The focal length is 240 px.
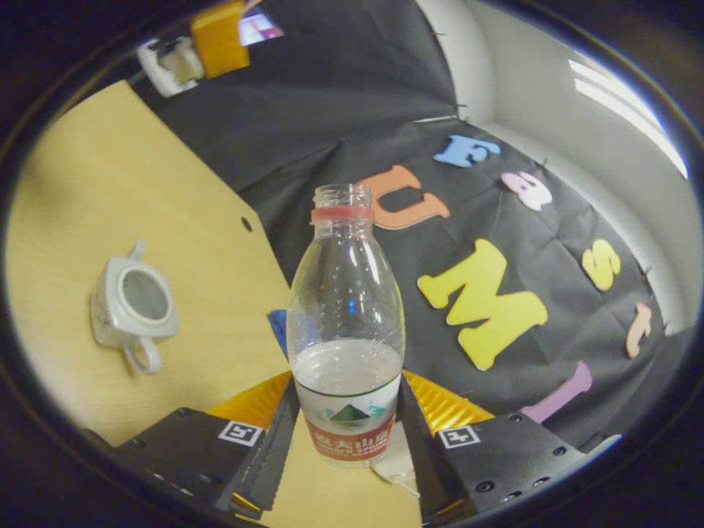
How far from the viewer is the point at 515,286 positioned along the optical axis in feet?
1.920

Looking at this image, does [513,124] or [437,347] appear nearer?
[437,347]

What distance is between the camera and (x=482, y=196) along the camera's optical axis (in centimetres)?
79.8

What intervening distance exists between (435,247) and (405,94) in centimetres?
106.2

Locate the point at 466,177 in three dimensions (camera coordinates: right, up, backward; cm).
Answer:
(49.3, 42.9, -86.8)

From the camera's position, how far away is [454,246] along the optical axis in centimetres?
69.2

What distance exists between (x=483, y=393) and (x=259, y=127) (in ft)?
4.398

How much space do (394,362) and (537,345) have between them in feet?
2.173

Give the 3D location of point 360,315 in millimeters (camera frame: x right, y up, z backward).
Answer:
(4, -25, -96)

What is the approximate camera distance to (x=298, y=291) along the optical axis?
0.345ft

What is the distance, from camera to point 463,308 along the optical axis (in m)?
0.582

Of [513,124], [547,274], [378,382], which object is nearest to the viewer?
[378,382]

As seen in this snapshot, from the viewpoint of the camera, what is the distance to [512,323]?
1.736 feet

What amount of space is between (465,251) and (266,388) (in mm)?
707

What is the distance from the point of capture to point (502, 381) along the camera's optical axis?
1.465 feet

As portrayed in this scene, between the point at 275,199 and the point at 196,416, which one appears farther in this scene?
the point at 275,199

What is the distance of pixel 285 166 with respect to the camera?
104.0 cm

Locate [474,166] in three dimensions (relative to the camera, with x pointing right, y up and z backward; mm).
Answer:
(570, 523, -904)

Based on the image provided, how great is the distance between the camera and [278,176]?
1.030 m

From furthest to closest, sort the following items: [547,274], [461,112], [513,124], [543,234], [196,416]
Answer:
[513,124] → [461,112] → [543,234] → [547,274] → [196,416]

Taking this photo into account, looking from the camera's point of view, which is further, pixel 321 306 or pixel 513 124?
pixel 513 124

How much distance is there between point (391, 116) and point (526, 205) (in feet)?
2.893

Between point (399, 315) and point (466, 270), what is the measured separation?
0.621 metres
